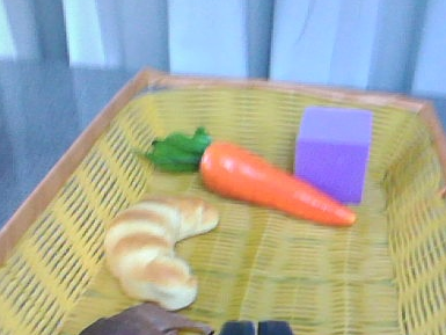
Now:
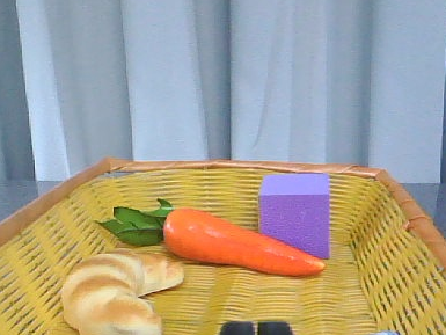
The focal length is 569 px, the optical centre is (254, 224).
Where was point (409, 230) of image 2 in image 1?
[444, 197]
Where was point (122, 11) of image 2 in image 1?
out of view
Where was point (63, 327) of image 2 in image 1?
[105, 274]
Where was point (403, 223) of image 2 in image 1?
[440, 186]
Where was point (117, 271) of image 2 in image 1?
[156, 226]
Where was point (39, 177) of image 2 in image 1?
[74, 61]
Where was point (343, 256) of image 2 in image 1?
[374, 202]
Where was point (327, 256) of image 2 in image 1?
[358, 202]
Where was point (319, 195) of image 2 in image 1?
[358, 144]
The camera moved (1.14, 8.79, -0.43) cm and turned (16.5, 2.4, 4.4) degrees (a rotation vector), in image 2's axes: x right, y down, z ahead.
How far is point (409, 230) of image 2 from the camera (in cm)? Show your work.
Same point in image 1: (444, 197)
Lens distortion: small
With the camera's turn undone = (444, 197) rotated by (-16.5, -2.4, -4.4) degrees = (426, 349)
Parallax in y = 349 - 230 = 119 px
Pixels from centre = 349 - 224 = 125 px
Depth = (focal length × move down - pixels from centre × move ahead) / parallax = (569 × 8.79 - 125 × (-0.43)) / 119 = (5001.51 - (-53.75)) / 119 = 5055.26 / 119 = 42.5 cm
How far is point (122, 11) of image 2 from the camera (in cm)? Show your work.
Same point in image 1: out of view, so can't triangulate
Depth by eye ≈ 69.6 cm
